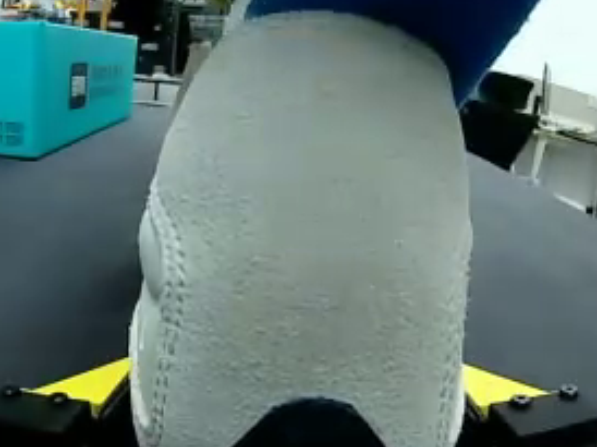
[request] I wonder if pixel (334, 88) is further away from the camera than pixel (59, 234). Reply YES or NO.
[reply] NO
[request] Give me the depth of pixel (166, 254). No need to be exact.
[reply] 7 cm
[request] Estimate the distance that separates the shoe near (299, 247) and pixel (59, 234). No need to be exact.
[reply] 24 cm
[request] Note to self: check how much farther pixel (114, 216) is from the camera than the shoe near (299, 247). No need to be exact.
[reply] 24 cm
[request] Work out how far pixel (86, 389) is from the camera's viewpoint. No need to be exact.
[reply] 9 cm
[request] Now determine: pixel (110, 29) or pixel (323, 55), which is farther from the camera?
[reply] pixel (110, 29)
